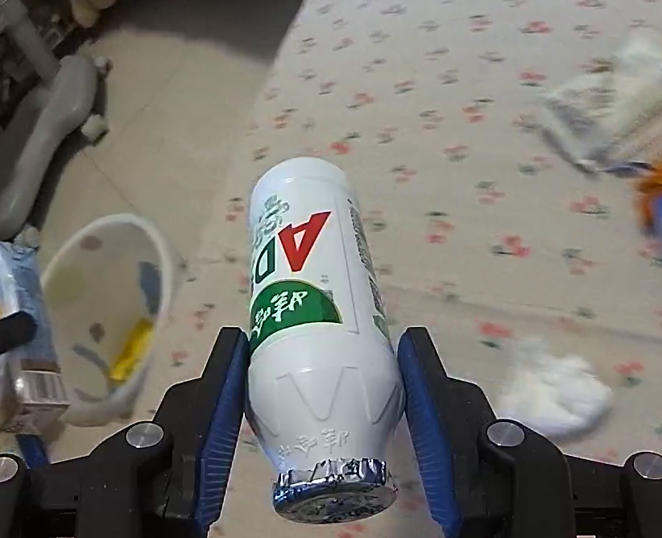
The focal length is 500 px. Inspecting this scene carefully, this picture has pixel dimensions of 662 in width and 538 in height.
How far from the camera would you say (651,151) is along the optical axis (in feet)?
0.681

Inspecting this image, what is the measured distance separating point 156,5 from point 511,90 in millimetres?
1420

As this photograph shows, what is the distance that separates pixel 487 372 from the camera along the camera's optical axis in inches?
8.53

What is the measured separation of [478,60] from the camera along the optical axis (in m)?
0.288

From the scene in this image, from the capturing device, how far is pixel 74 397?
402 mm

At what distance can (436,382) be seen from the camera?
9.6 centimetres

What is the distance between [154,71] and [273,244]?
118.0 cm

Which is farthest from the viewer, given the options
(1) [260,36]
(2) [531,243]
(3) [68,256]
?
(1) [260,36]

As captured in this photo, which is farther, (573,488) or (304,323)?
(304,323)

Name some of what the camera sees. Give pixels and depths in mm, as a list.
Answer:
- white bottle (313,317): 110 mm
- bed cover (403,99): 303 mm
- bin (160,260): 364 mm

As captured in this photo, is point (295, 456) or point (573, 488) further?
point (295, 456)

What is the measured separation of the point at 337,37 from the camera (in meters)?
0.371

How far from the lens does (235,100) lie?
2.999 feet

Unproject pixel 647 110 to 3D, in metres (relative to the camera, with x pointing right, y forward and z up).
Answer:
(0.163, 0.207, 0.076)

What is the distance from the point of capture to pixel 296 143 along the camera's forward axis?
33.7 cm

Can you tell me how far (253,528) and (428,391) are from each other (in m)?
0.187

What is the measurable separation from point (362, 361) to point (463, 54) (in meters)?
0.262

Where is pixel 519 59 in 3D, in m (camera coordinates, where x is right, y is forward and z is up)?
(0.119, 0.276, 0.129)
